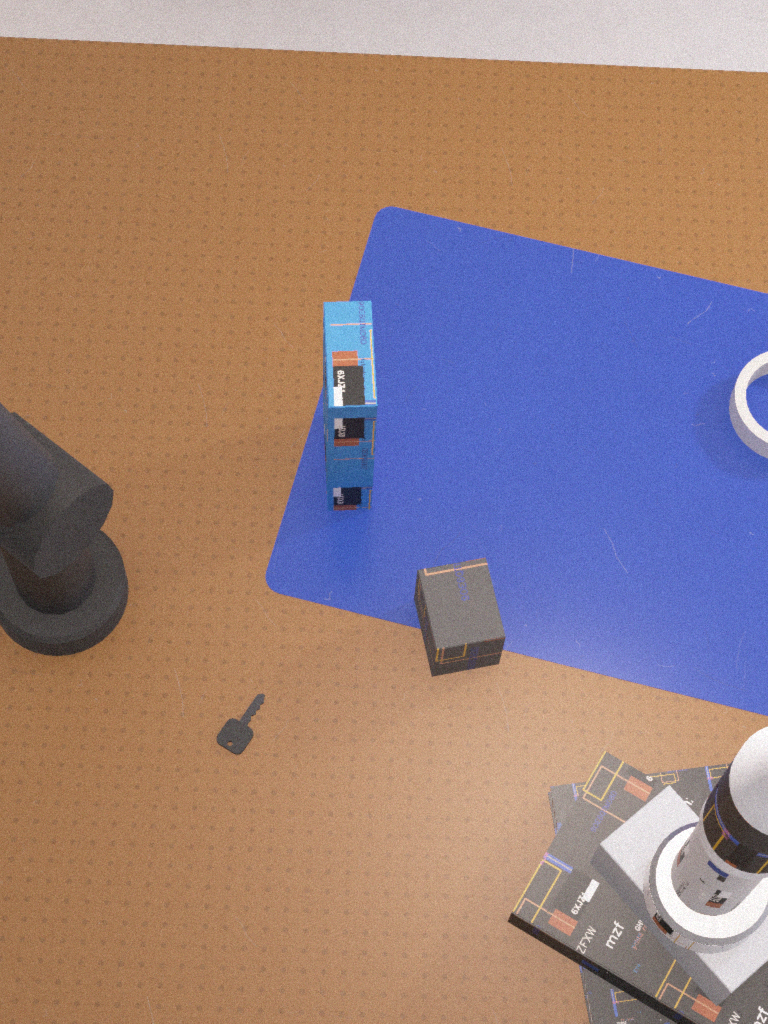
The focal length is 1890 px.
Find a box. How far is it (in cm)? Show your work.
Position in the image: (459, 617)
Opposite edges: (447, 564), (471, 668)
Size in the image = √((471 − 447)² + (668 − 564)²) = 107 px
Physical size ≈ 8.5 cm
Distance from the camera = focal length × physical size ÷ size in the image = 1890 × 8.5 ÷ 107 = 150.1 cm
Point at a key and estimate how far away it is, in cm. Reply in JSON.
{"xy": [239, 729], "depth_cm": 144.8}
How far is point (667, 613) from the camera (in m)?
1.500
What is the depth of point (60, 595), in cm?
141.6
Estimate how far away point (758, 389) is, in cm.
158.6
